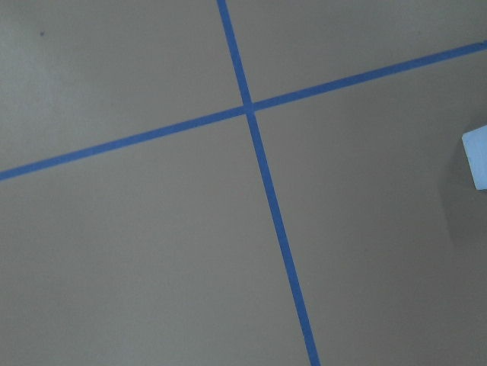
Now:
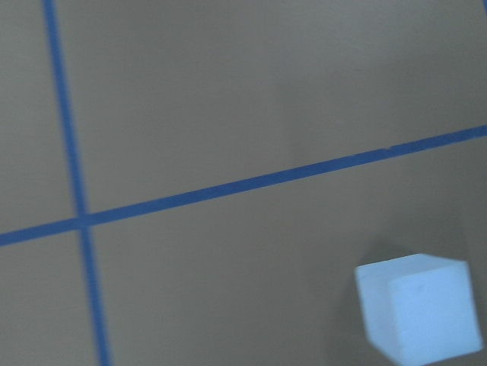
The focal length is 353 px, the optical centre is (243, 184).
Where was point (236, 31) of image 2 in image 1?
out of view
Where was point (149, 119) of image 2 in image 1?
[292, 30]
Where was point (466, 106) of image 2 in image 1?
out of view
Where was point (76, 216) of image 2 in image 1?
[243, 104]
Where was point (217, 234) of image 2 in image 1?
[349, 113]
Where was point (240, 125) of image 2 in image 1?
[362, 30]
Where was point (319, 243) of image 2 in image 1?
[431, 117]
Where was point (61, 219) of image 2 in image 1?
[233, 108]
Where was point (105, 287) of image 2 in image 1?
[267, 155]
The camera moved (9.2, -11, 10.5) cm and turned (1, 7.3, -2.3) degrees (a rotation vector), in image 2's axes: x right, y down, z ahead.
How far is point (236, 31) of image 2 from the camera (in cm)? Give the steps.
Match in image 1: out of view, so can't triangulate
Depth ≈ 31.5 cm
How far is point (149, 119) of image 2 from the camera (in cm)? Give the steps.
Match in image 1: (292, 30)
Lens distortion: small
Without the rotation = (292, 30) rotated by (-1, -7.3, 2.3) degrees = (252, 40)
Parallax in x = 252 - 149 = 103 px
Pixels from centre = 252 - 243 = 9 px
Depth = (focal length · move right - pixels from centre · move ahead) / parallax = (353 · 9.2 - 9 · 10.5) / 103 = (3247.6 - 94.5) / 103 = 3153.1 / 103 = 30.6 cm
